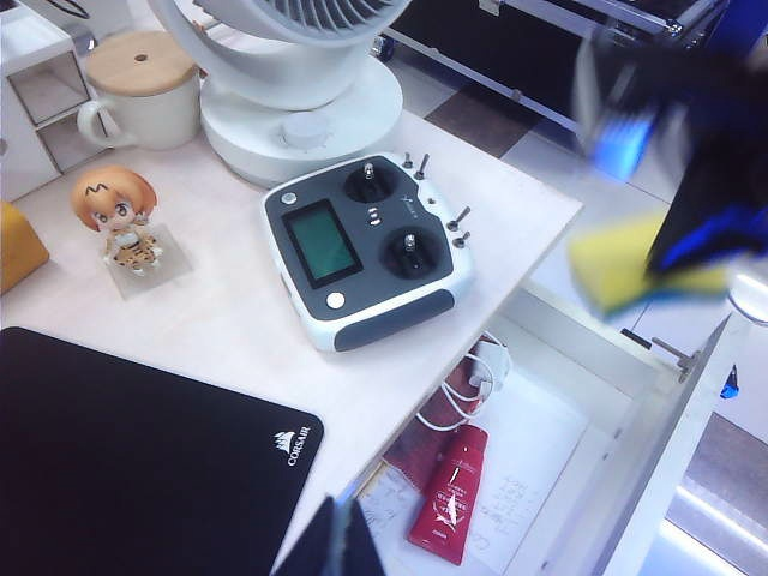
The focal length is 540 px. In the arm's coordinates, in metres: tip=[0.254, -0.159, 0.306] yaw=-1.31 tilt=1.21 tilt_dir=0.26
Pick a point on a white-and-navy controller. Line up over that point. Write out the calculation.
White-and-navy controller: pixel (366, 246)
Where the gripper would land: below the image
Gap right in the image ≈ -0.015 m
Gap up in the image ≈ 0.279 m
Image right, in the arm's axes = (cos(yaw), sin(yaw)) = (cos(-1.31), sin(-1.31)) = (0.258, -0.966)
Image up, in the arm's axes = (-sin(yaw), cos(yaw)) = (0.966, 0.258)
Move = gap right × image right + gap up × image up = -0.015 × (0.258, -0.966) + 0.279 × (0.966, 0.258) = (0.266, 0.086) m
Goal = tip + move = (0.254, -0.159) + (0.266, 0.086) = (0.520, -0.073) m
Length of the move = √(0.266² + 0.086²) = 0.280 m
Lined up to begin with (within 0.02 m)? 0.280 ≥ 0.02, so no
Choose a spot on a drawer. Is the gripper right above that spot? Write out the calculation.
Drawer: pixel (672, 444)
Where the gripper would land: below the image
Gap right in the image ≈ 0.233 m
Gap up in the image ≈ 0.159 m
Image right, in the arm's axes = (cos(yaw), sin(yaw)) = (cos(-1.31), sin(-1.31)) = (0.258, -0.966)
Image up, in the arm's axes = (-sin(yaw), cos(yaw)) = (0.966, 0.258)
Move = gap right × image right + gap up × image up = 0.233 × (0.258, -0.966) + 0.159 × (0.966, 0.258) = (0.214, -0.184) m
Goal = tip + move = (0.254, -0.159) + (0.214, -0.184) = (0.468, -0.343) m
Length of the move = √(0.214² + (-0.184)²) = 0.282 m
Lined up (within 0.02 m)? 0.282 ≥ 0.02, so no
